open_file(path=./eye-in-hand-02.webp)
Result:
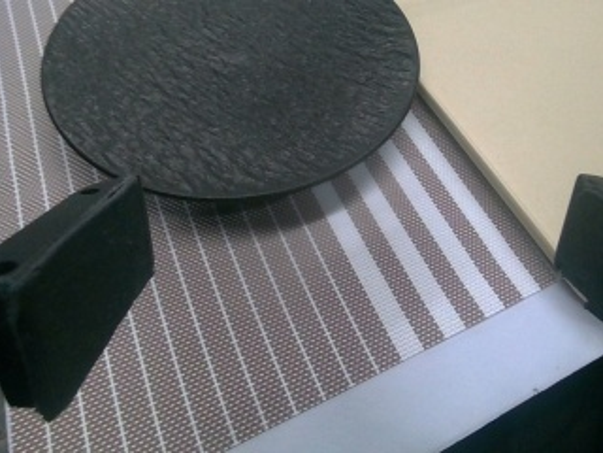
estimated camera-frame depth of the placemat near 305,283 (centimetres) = 19.1
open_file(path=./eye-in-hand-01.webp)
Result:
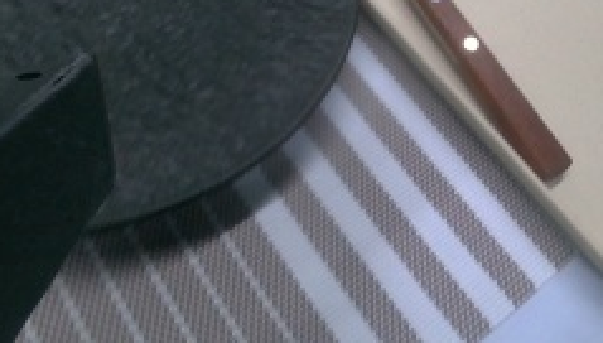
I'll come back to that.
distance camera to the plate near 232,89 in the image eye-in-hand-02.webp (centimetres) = 23.7
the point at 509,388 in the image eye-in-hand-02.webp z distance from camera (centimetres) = 17.0
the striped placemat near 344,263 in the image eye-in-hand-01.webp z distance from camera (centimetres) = 19.0
